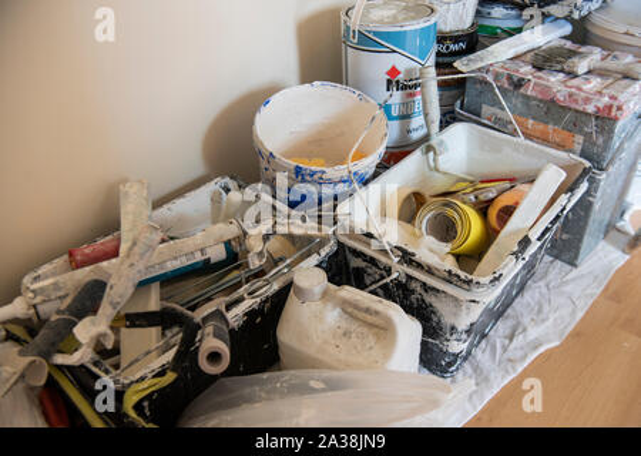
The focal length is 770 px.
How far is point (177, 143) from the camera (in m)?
1.119
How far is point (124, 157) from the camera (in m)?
1.059
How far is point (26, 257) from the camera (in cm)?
101.1
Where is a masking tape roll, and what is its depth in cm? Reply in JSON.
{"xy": [453, 225], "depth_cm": 113.4}
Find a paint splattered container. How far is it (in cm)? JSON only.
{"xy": [443, 282], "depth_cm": 97.6}
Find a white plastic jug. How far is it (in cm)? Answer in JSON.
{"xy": [344, 328], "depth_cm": 94.2}
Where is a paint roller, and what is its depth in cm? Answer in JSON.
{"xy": [66, 319], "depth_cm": 84.7}
